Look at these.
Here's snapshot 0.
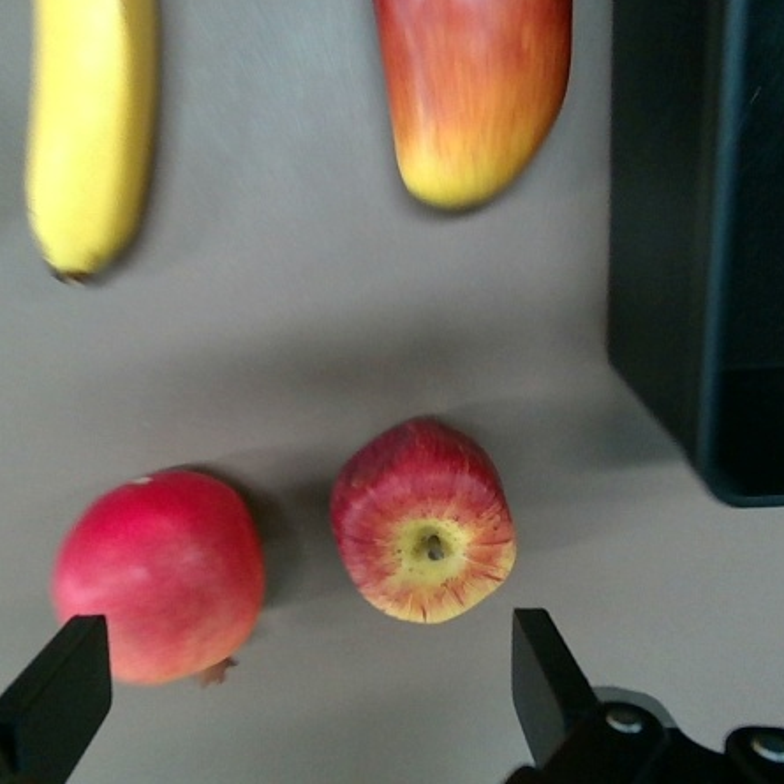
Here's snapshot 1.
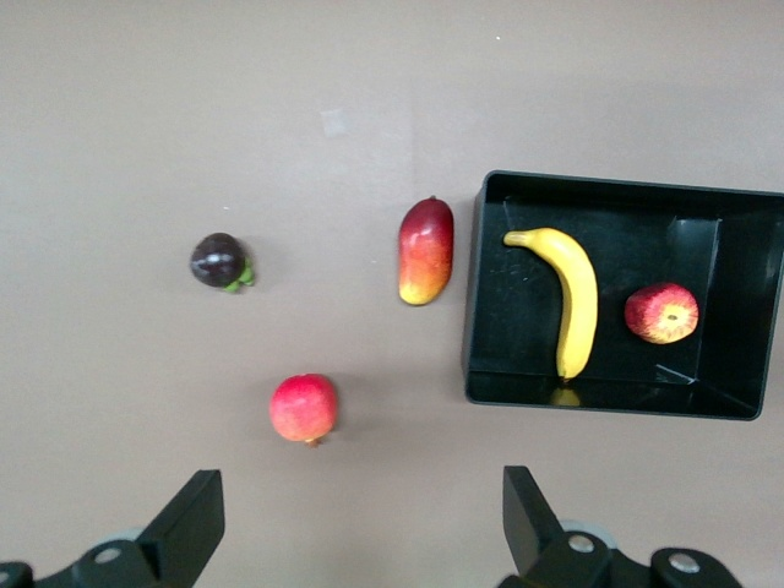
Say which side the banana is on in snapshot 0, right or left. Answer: left
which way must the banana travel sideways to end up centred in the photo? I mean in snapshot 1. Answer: left
